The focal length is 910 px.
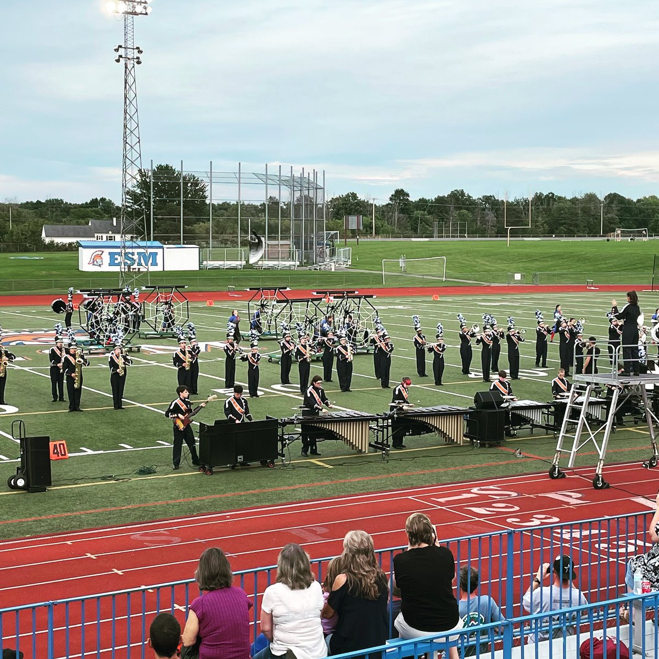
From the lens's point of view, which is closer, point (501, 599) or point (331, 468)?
point (501, 599)

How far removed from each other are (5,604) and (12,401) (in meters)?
13.6

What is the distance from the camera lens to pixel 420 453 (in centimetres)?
1800

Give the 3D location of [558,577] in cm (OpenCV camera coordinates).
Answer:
(199, 216, 796)

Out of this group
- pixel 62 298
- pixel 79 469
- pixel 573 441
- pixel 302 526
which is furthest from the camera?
pixel 62 298

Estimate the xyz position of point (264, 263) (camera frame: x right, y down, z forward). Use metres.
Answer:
(-5.32, -5.46, 75.44)

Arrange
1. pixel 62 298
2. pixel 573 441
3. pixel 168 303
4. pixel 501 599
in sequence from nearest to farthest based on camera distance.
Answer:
1. pixel 501 599
2. pixel 573 441
3. pixel 168 303
4. pixel 62 298

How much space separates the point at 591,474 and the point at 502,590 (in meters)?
6.38

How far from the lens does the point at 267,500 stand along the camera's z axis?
14383 millimetres

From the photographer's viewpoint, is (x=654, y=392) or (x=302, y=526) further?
(x=654, y=392)

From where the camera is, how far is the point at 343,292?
34.6 m

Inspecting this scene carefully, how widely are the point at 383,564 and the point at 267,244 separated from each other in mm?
65963

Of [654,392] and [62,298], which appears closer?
[654,392]

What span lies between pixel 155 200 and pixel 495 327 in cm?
4774

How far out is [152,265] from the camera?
224 feet

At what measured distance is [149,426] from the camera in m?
20.0

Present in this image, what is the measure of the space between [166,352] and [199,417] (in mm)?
12197

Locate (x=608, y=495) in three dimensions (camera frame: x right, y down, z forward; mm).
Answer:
(4447, 2637, 14562)

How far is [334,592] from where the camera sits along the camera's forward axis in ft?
20.7

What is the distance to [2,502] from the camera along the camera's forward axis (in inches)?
554

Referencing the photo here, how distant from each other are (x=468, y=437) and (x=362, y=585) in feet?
42.5

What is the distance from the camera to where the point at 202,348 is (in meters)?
33.7

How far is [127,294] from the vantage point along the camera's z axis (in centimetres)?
3553
